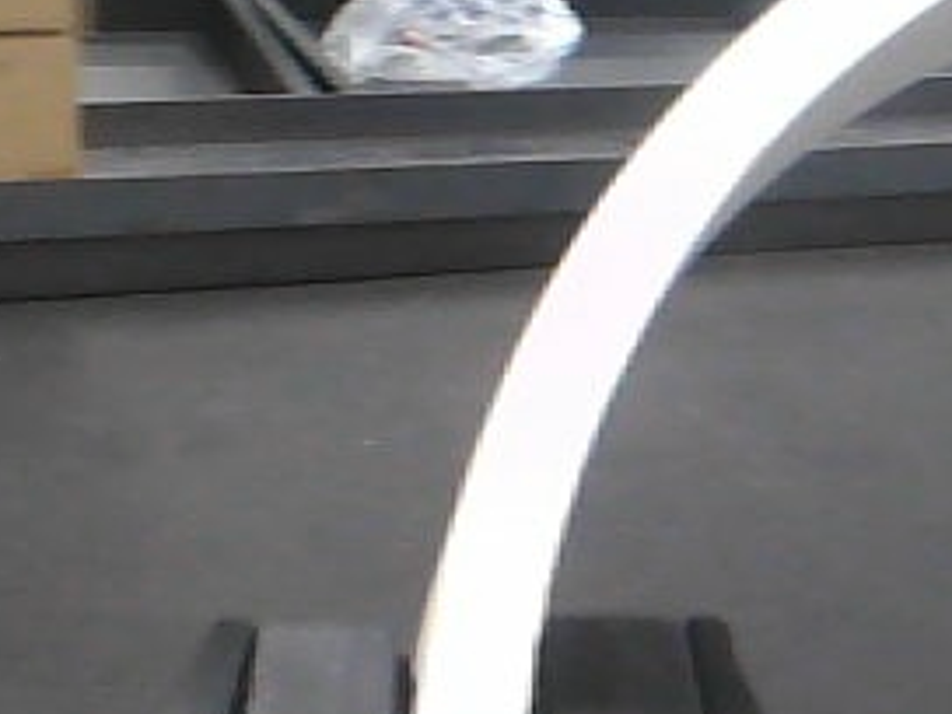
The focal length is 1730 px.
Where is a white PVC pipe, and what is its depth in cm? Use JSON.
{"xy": [761, 110], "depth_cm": 12.2}
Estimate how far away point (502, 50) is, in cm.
187.3
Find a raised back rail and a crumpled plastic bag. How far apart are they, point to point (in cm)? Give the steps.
Raised back rail: at (411, 197), depth ≈ 107.8 cm
Crumpled plastic bag: at (446, 22), depth ≈ 190.3 cm
Gap in the image plane ≈ 21.4 cm
Depth gap = 190.3 - 107.8 = 82.5 cm
Distance = √(gap in the image plane² + depth gap²) = √(21.4² + 82.5²) = 85.2 cm
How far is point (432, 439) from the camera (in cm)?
90.6
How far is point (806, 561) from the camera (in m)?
0.81
